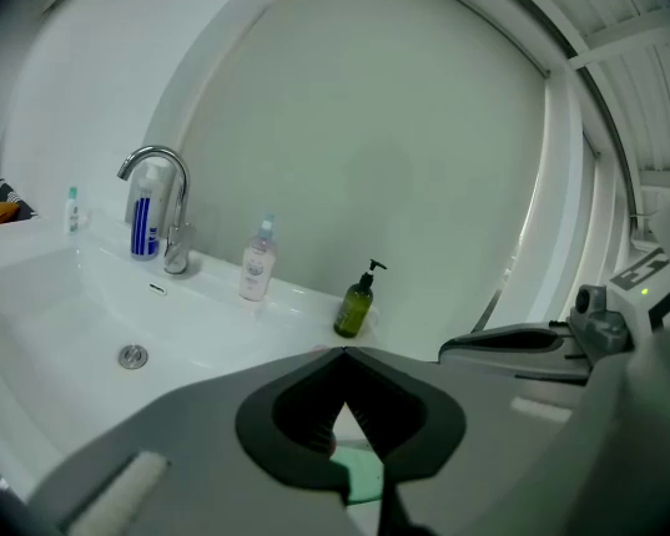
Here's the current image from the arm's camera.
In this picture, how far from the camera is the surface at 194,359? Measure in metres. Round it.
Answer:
0.33 metres
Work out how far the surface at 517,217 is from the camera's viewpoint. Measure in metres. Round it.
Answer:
0.72 metres
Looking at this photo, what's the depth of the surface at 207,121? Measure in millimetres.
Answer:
461 millimetres
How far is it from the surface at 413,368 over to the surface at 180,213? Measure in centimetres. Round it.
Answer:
47 centimetres
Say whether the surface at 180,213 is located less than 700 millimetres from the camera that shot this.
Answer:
yes
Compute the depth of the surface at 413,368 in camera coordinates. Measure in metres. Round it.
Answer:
0.07 metres
